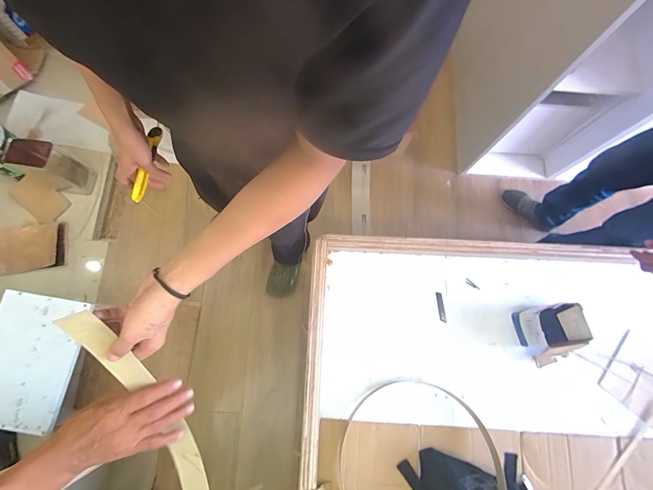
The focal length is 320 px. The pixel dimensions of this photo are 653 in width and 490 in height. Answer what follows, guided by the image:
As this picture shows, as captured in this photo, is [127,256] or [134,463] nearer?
[134,463]

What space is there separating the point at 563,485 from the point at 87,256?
5.568ft

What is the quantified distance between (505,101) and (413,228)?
0.575m

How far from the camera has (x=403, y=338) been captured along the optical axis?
86.1 cm

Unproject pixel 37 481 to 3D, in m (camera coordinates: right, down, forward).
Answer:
(-0.340, 0.278, 0.371)

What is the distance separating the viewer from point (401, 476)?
77.4 centimetres

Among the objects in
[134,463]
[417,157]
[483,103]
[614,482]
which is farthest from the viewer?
[417,157]

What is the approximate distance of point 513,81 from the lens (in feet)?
3.657

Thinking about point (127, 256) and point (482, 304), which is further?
point (127, 256)

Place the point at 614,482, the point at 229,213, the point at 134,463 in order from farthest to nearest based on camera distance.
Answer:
the point at 134,463 > the point at 614,482 > the point at 229,213

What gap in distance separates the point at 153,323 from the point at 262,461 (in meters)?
0.999

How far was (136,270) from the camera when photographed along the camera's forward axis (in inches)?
49.82

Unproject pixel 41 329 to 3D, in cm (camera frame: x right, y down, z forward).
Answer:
(-92.1, 27.4, 101.9)

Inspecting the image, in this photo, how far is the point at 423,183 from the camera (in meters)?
1.405

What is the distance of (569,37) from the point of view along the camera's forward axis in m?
0.883

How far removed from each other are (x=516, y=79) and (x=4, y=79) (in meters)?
2.059

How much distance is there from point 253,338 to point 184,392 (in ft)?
2.594

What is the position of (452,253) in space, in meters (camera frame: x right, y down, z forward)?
(0.351, 0.023, 0.881)

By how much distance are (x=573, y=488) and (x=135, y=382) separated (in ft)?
3.348

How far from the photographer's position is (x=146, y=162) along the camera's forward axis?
21.70 inches

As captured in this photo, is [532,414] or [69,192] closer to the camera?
[532,414]

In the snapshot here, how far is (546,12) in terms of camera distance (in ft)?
3.075

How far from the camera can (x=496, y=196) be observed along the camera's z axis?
1385 millimetres
